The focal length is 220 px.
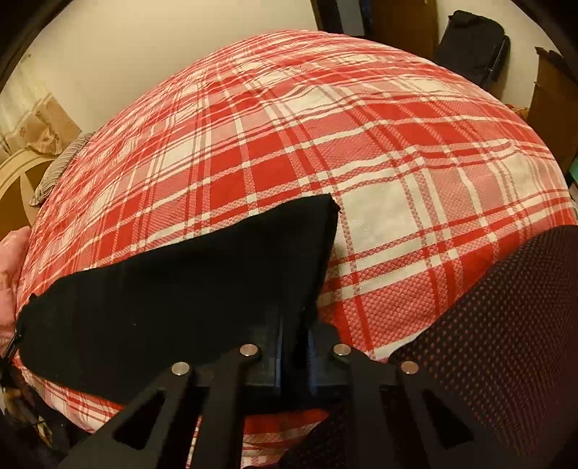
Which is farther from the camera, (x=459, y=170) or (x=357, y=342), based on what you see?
(x=459, y=170)

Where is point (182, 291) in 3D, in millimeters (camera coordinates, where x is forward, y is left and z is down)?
(138, 74, 29)

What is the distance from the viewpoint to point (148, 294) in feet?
0.476

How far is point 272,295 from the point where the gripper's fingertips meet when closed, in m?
0.018

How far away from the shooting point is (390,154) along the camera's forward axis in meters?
0.147

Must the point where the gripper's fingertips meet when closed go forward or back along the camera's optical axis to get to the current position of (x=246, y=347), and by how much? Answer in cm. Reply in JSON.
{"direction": "back", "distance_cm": 5.0}

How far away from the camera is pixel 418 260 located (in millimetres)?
113

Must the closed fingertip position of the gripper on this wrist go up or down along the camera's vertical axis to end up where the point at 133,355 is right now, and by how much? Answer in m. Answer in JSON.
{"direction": "down", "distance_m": 0.046}

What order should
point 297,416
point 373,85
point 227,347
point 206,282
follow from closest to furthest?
point 297,416
point 227,347
point 206,282
point 373,85

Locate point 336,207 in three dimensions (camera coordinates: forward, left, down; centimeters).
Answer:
(12.7, -2.6, -2.4)

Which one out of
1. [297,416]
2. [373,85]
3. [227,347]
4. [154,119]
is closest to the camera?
[297,416]

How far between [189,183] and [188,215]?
0.140 ft

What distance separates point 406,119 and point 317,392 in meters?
0.219

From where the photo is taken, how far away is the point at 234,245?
14.1 centimetres

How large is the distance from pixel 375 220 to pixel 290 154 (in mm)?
92

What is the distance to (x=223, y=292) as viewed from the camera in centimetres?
13.0

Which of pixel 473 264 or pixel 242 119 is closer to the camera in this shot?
pixel 473 264

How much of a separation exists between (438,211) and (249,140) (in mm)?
181

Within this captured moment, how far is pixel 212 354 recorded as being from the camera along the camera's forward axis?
0.114 m

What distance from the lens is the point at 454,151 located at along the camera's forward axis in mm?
133

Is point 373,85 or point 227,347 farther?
point 373,85

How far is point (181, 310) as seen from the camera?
13.1 cm

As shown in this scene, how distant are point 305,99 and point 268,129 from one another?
0.068 meters

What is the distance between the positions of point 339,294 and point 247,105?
0.268 metres

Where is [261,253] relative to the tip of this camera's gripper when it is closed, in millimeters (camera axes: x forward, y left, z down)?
(4, 19, -34)

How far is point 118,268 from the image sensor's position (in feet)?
0.540

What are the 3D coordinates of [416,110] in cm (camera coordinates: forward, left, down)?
(16.5, -12.6, -13.9)
